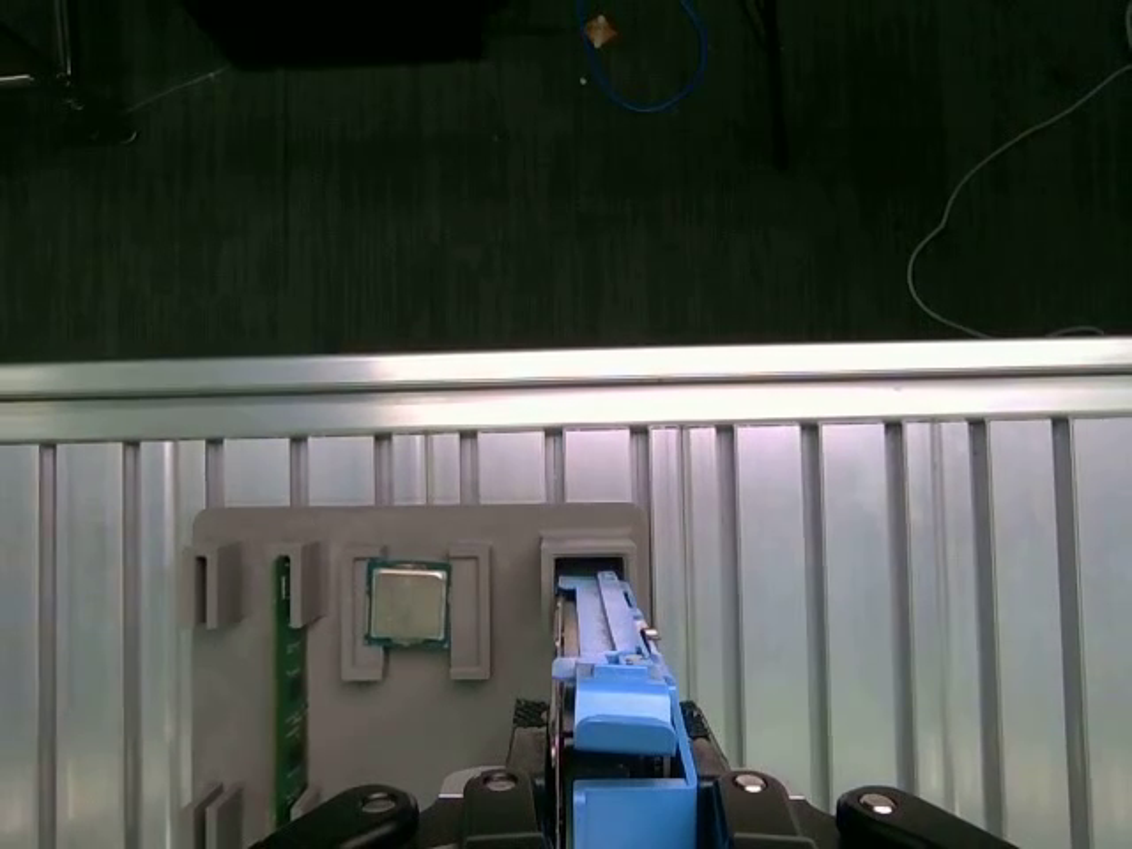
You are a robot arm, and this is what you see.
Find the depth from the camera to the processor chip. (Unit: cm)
30.1

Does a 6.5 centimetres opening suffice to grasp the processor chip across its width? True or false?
True.

